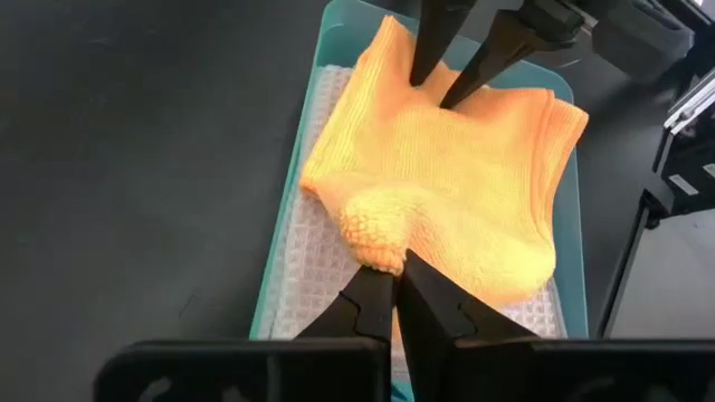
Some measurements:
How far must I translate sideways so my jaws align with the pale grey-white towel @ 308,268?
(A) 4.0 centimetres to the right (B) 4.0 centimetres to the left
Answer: (B) 4.0 centimetres to the left
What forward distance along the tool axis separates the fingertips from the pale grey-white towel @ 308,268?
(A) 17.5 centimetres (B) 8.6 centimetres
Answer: (B) 8.6 centimetres
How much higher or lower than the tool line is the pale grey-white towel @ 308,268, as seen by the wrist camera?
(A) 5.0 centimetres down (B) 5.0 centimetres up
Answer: (A) 5.0 centimetres down
